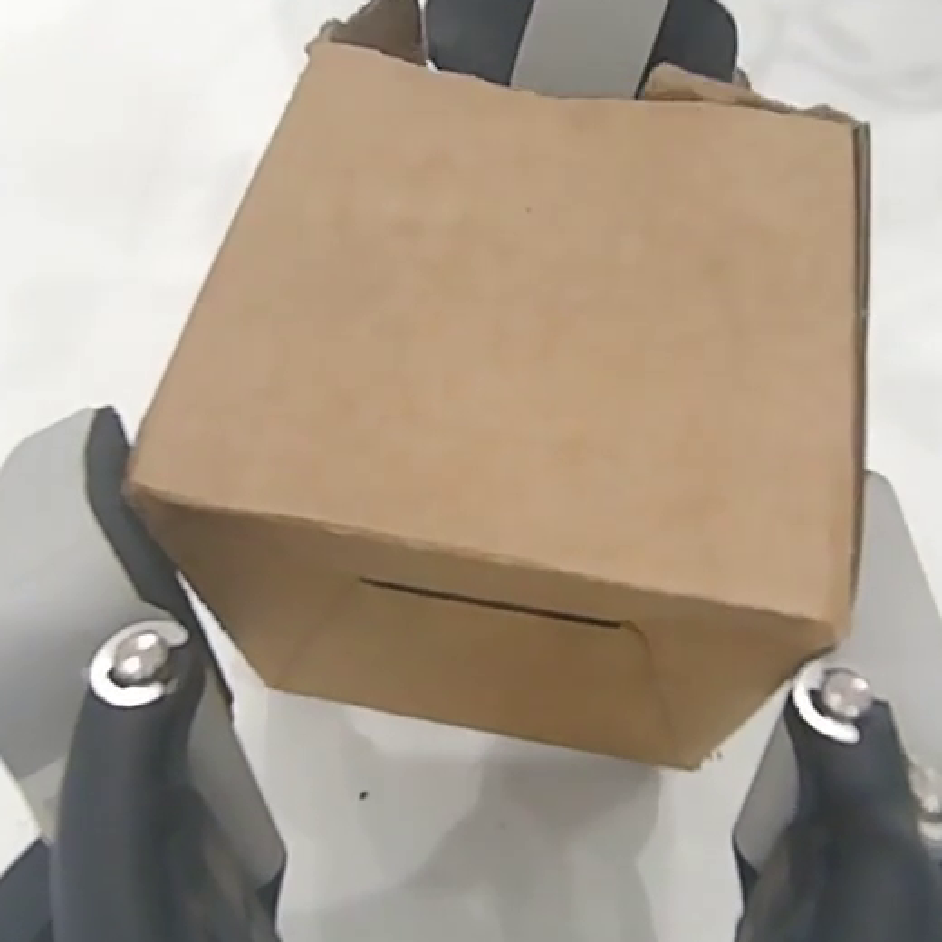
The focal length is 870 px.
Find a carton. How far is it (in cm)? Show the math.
Pixel: (524, 377)
Endpoints: (178, 342), (863, 465)
Size in pixels = sqrt((863 - 178)^2 + (465 - 342)^2) = 696 px
Physical size ≈ 7.6 cm
Distance = focal length * physical size / size in pixels = 870 * 7.6 / 696 = 9.5 cm
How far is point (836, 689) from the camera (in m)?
0.09
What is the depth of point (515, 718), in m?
0.14
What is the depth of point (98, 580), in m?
0.09
